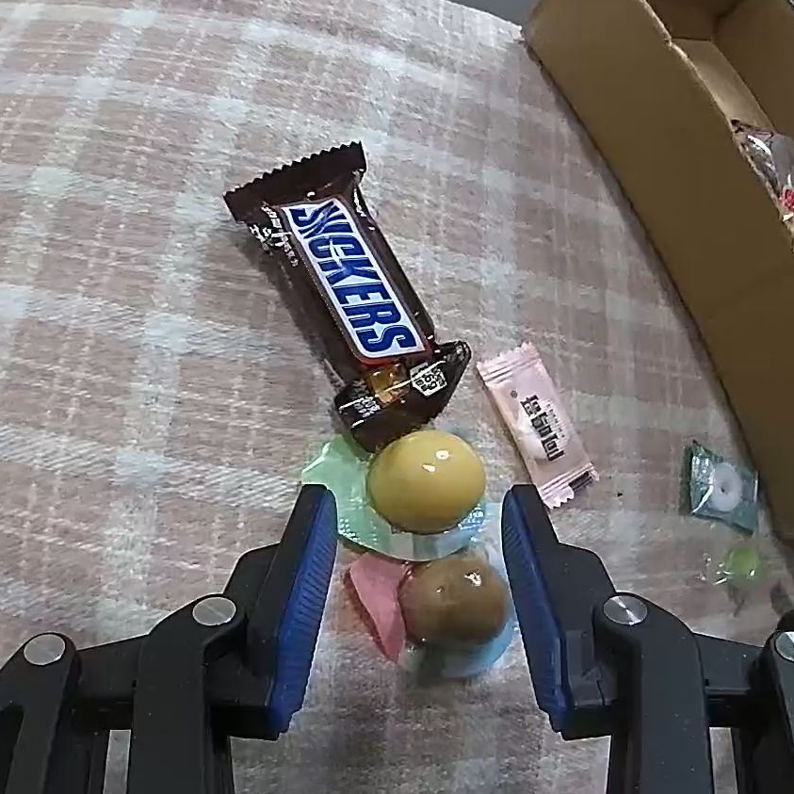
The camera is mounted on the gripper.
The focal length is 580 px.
How distant is the cardboard box at (x=657, y=38) from the brown candy at (x=454, y=599)?
1: 82.0 centimeters
2: 38.8 centimeters
3: 8.7 centimeters
4: 18.4 centimeters
4
dist the thin pink packet at (x=516, y=378) to the chocolate bar at (x=307, y=212)?
1: 7.8 centimeters
2: 33.5 centimeters
3: 69.7 centimeters
4: 16.1 centimeters
1
The cardboard box and the brown candy at (x=454, y=599): which of them is farther from the lens?
1: the cardboard box
2: the brown candy
1
How long does the thin pink packet measure from end to end?
1: 4.8 centimeters
2: 8.9 centimeters
1
